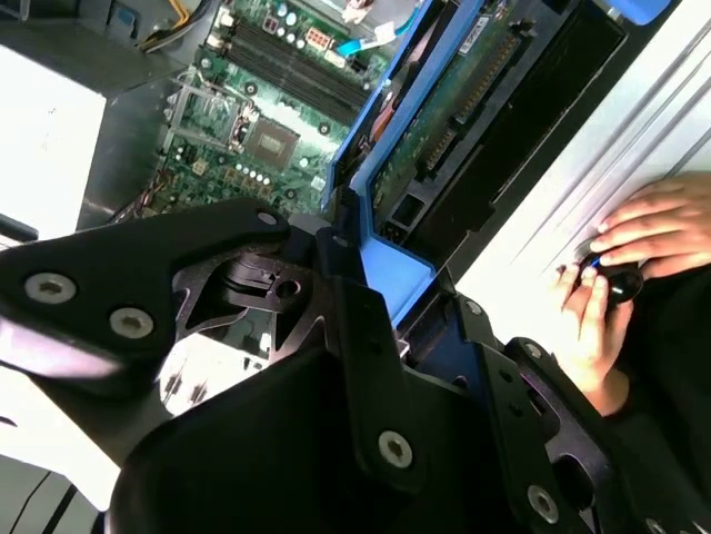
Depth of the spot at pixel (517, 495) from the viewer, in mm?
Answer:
69 millimeters or so.
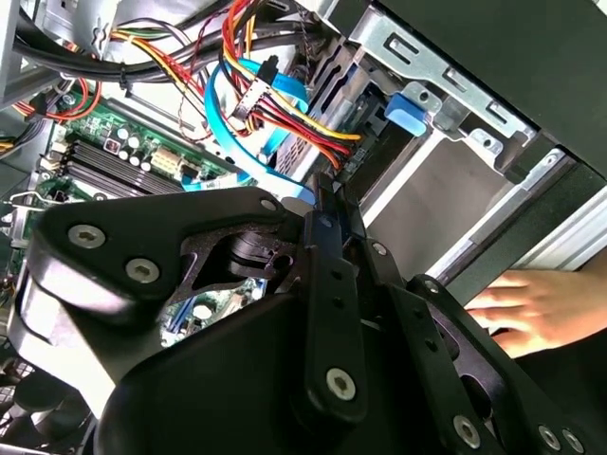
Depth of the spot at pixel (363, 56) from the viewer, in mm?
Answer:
170 millimeters or so.
